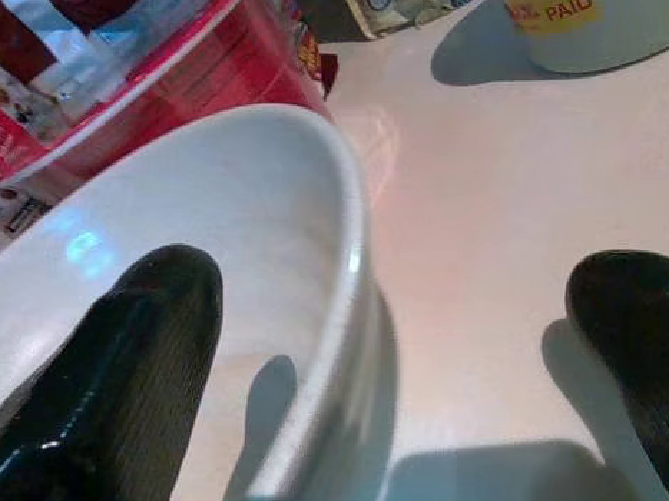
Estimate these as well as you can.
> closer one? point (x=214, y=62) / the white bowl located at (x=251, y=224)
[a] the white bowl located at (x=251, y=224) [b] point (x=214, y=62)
[a]
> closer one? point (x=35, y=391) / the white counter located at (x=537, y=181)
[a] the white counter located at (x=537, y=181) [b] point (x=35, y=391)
[b]
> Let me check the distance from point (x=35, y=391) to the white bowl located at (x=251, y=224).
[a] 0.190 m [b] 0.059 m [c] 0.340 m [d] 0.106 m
[d]
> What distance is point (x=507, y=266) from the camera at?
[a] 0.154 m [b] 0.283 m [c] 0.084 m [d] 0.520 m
[a]
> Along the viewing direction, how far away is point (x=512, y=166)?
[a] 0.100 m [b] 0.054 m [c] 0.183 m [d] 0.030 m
[c]
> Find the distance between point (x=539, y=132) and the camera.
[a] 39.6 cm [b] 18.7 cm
[b]
